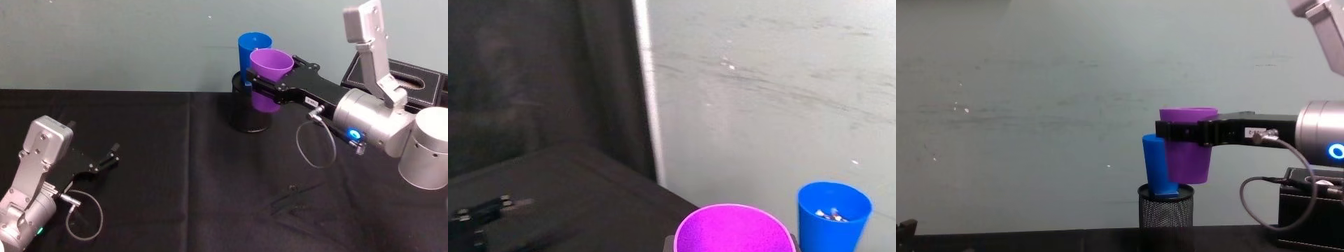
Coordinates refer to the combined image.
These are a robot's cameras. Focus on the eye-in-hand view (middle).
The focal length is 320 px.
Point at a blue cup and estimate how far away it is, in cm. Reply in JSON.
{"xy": [832, 224], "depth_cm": 26.1}
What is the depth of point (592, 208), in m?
0.57
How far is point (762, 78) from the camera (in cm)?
70.3
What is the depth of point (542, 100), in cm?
78.1
